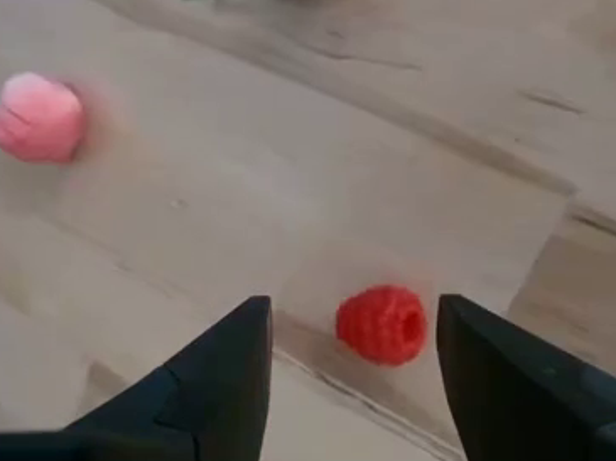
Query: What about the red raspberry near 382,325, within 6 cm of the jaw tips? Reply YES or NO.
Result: YES
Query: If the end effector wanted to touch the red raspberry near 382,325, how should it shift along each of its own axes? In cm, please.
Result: The TCP reaches the red raspberry near 382,325 after a tool-frame translation of 0.9 cm to the right, 2.6 cm down and 4.0 cm forward.
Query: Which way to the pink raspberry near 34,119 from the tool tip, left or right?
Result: Left, no doubt.
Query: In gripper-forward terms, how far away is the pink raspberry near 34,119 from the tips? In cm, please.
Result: About 8.1 cm.
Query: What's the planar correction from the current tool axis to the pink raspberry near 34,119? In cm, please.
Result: You'd move 10.1 cm to the left and 2.6 cm up.
